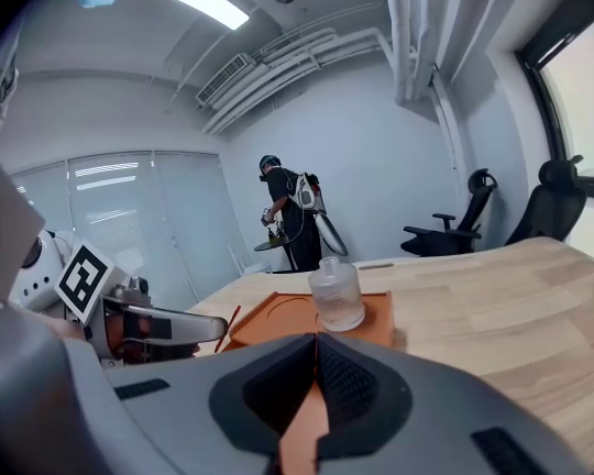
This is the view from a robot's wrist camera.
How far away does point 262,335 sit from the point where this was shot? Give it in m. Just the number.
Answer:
0.23
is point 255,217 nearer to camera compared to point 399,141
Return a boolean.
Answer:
false
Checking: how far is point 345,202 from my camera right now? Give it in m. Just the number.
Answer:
1.97
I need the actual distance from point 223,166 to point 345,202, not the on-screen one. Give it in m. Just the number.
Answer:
2.06
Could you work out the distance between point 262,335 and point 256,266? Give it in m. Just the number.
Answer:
2.14
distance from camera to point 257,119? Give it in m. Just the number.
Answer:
2.30
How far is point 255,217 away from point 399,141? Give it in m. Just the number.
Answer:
2.21
